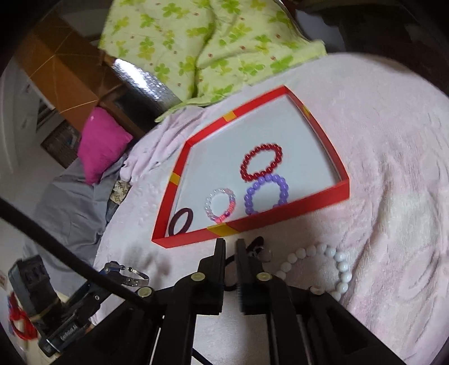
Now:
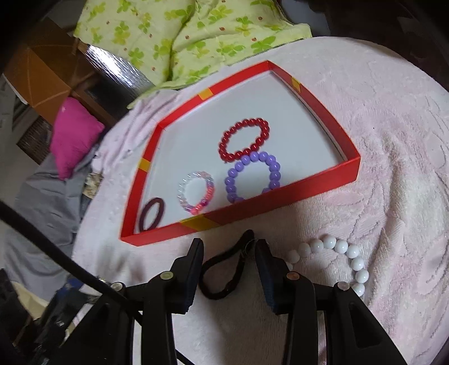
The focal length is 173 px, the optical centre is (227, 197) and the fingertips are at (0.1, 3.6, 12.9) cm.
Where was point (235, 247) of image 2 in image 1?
[247, 250]
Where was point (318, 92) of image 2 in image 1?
[326, 117]
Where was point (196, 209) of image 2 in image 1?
[220, 218]
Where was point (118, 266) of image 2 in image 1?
[145, 264]
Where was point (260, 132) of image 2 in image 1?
[275, 156]
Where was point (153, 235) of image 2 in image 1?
[181, 238]
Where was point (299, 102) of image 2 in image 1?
[309, 127]
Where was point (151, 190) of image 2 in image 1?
[181, 201]
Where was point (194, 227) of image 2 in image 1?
[217, 233]
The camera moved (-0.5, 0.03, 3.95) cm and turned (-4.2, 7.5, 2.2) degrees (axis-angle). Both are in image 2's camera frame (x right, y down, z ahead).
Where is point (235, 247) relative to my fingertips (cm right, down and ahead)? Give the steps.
Same point in image 1: (247, 250)
Lens distortion: small
Without the rotation = (247, 250) rotated by (4.2, -7.5, -2.2) degrees = (226, 236)
Shift in y = 236 - 247 = -11 px
Pixels from centre = 236 - 197 = 39 px
Depth = (focal length * move down - pixels from centre * move ahead) / shift = (173 * 0.03 - 39 * 3.95) / (-11) = (5.19 - 154.05) / (-11) = -148.86 / (-11) = 13.5 cm
Right of the camera = (x - centre x) * depth / focal length = (235 - 227) * 13.5 / 173 = 0.6 cm
Down from the camera = (y - centre y) * depth / focal length = (247 - 197) * 13.5 / 173 = 3.9 cm
From the fingertips = (right, down, depth) - fingertips = (0.6, 3.9, 13.5) - (0.1, 3.6, 12.9) = (0.5, 0.3, 0.6) cm
Would the fingertips close on that exact spot? yes
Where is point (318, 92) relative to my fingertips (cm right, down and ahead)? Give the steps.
Same point in image 1: (326, 117)
Lens distortion: too large to triangulate
Estimated depth ~ 17.7 cm
Right of the camera ~ 12.2 cm
Down from the camera ~ -14.2 cm
From the fingertips = (right, down, depth) - fingertips = (12.2, -14.2, 17.7) - (0.1, 3.6, 12.9) = (12.1, -17.8, 4.8) cm
Would the fingertips close on that exact spot? no
